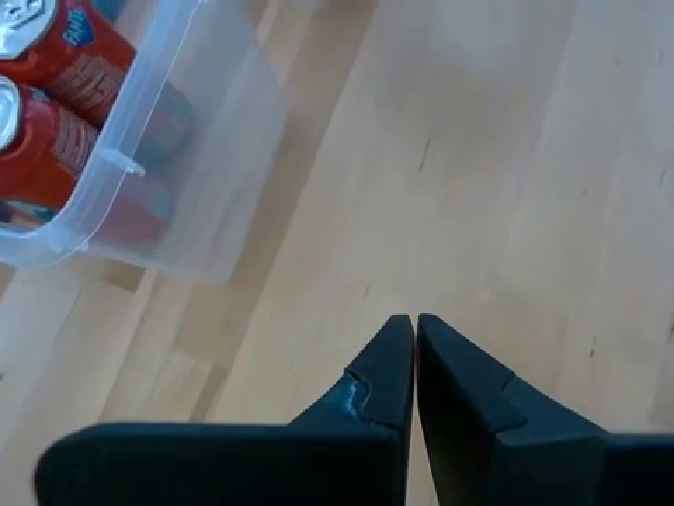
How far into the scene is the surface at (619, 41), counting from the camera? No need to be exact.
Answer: About 11 inches.
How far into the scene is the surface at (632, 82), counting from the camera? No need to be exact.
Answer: About 11 inches.
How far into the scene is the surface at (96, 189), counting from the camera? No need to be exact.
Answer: About 8 inches.
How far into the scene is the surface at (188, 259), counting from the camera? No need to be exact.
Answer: About 12 inches.
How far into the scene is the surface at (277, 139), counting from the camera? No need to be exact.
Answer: About 13 inches.
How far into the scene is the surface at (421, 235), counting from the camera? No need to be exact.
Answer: About 11 inches.
